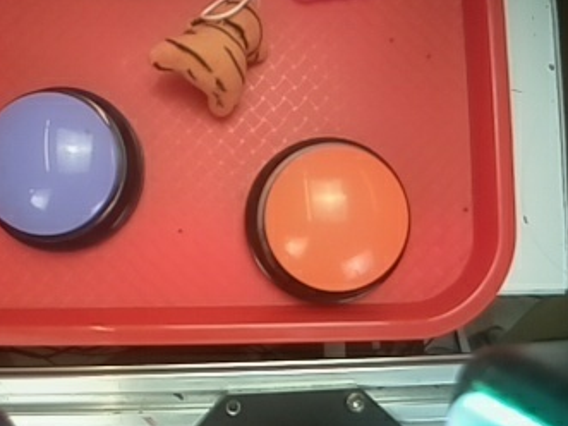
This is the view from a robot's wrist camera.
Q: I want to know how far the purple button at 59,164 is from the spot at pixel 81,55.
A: 7 centimeters
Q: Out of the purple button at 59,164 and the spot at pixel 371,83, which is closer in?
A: the purple button at 59,164
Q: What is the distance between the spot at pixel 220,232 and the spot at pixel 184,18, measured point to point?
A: 12 centimeters
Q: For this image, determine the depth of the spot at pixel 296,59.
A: 31 centimeters
